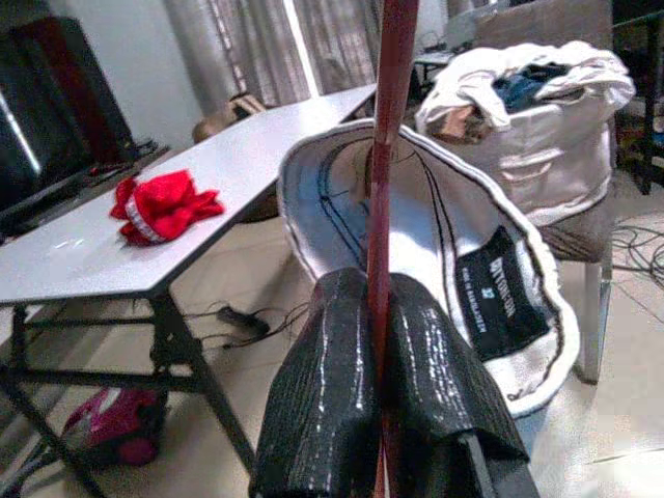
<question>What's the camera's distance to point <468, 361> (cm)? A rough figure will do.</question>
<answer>6 centimeters</answer>
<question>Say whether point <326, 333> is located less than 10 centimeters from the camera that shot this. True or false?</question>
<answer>true</answer>
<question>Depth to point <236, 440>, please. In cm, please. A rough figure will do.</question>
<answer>69 centimeters</answer>
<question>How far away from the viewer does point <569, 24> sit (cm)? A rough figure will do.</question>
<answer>101 centimeters</answer>
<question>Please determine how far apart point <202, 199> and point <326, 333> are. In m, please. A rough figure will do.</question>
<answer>0.73 meters</answer>
